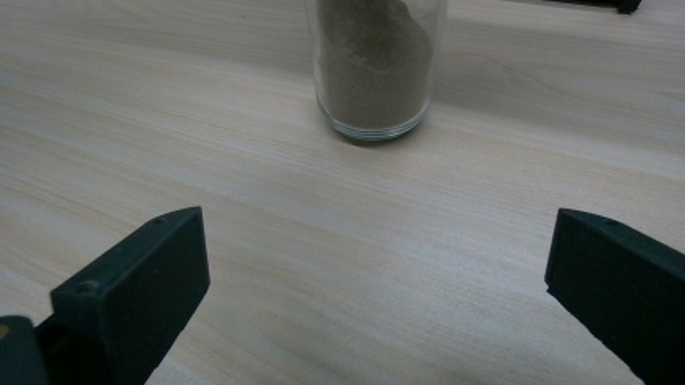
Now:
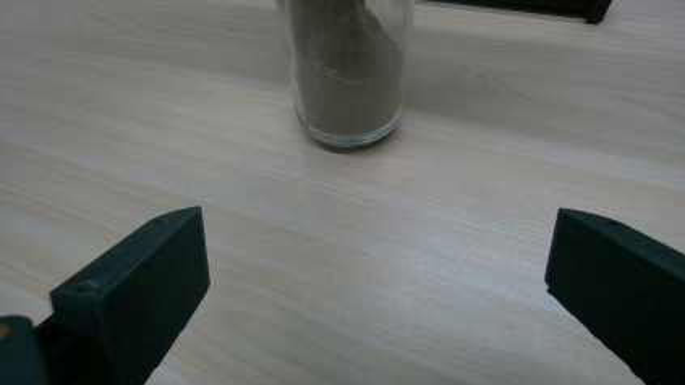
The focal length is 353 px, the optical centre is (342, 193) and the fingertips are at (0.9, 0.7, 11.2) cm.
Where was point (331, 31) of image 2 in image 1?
[359, 18]
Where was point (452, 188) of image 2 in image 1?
[482, 185]
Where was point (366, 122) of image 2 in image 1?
[393, 114]
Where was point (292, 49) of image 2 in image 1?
[317, 36]
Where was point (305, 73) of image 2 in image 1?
[331, 61]
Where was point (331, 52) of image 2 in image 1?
[359, 40]
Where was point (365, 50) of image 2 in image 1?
[394, 39]
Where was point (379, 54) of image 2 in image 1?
[409, 43]
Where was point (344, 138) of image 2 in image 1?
[368, 131]
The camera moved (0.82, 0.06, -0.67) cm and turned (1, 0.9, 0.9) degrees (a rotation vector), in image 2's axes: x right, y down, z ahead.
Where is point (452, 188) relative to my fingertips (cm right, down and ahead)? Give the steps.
Same point in image 1: (482, 185)
Lens distortion: small
Without the rotation = (482, 185) rotated by (-1, -0.9, -0.9) degrees = (475, 189)
Parallax in x = 475 - 452 = 23 px
Pixels from centre = 475 - 342 = 133 px
Depth = (focal length * move right - pixels from centre * move ahead) / parallax = (353 * 0.82 - 133 * (-0.67)) / 23 = (289.46 - (-89.11)) / 23 = 378.57 / 23 = 16.5 cm
Right of the camera = (x - centre x) * depth / focal length = (452 - 342) * 16.5 / 353 = 5.1 cm
Down from the camera = (y - centre y) * depth / focal length = (188 - 193) * 16.5 / 353 = -0.2 cm
Offset = (right, down, depth) - fingertips = (5.1, -0.2, 16.5) - (0.9, 0.7, 11.2) = (4.2, -0.9, 5.3) cm
Is that point where the fingertips would close? no
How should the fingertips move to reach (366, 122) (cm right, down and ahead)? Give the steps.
Same point in image 1: (393, 114)
Lens distortion: small
Without the rotation = (393, 114) rotated by (-1, -0.9, -0.9) degrees = (386, 120)
Parallax in x = 386 - 366 = 20 px
Pixels from centre = 386 - 342 = 44 px
Depth = (focal length * move right - pixels from centre * move ahead) / parallax = (353 * 0.82 - 44 * (-0.67)) / 20 = (289.46 - (-29.48)) / 20 = 318.94 / 20 = 15.9 cm
Right of the camera = (x - centre x) * depth / focal length = (366 - 342) * 15.9 / 353 = 1.1 cm
Down from the camera = (y - centre y) * depth / focal length = (122 - 193) * 15.9 / 353 = -3.2 cm
Offset = (right, down, depth) - fingertips = (1.1, -3.2, 15.9) - (0.9, 0.7, 11.2) = (0.2, -3.9, 4.7) cm
Is that point where the fingertips would close? no
